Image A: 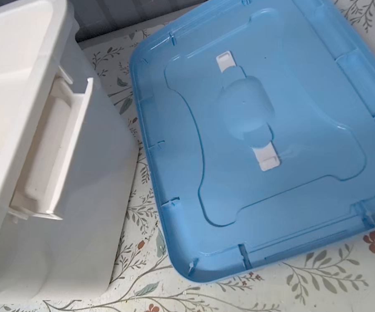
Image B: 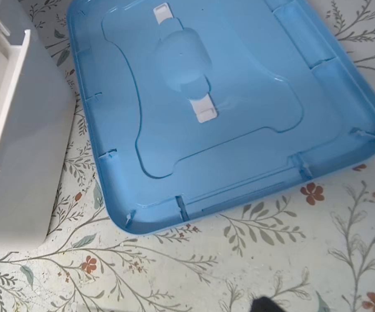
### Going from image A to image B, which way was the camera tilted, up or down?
down

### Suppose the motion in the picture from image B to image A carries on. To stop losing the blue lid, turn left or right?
right

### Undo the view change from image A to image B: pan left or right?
left

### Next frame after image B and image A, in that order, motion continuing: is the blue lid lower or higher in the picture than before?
lower

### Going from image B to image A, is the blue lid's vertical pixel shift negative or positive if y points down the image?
positive

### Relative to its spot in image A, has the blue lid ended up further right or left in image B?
left

